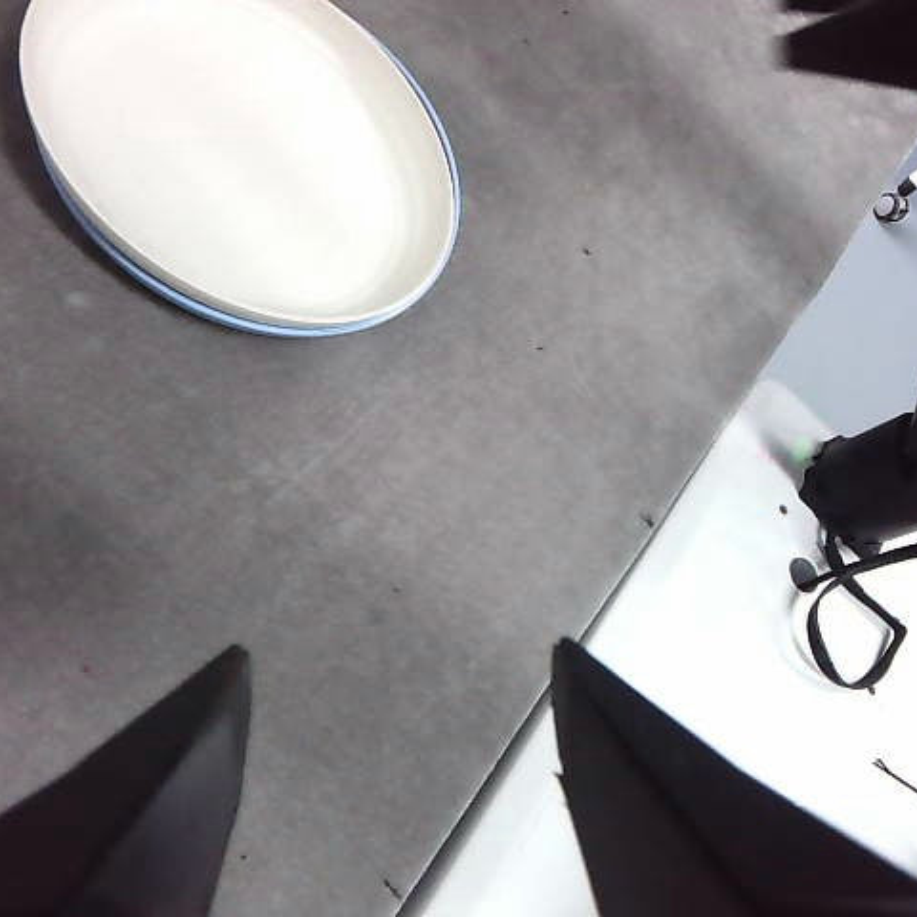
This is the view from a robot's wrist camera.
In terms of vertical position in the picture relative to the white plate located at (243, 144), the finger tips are further down.
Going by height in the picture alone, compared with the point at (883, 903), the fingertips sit higher.
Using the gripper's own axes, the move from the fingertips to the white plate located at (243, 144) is 7.8 cm left, 6.7 cm up and 33.8 cm forward.
